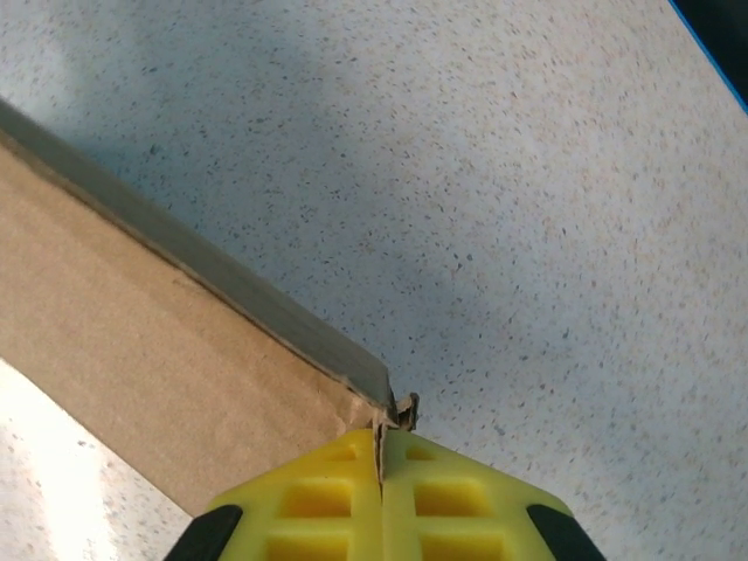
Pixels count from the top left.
[request] How far left or right, up or down, and forward or back must the fingertips move to reach the cardboard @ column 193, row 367? Measure in cm. Reply in plain English.
[reply] Travel 4.8cm to the left, 0.2cm up and 2.7cm forward.
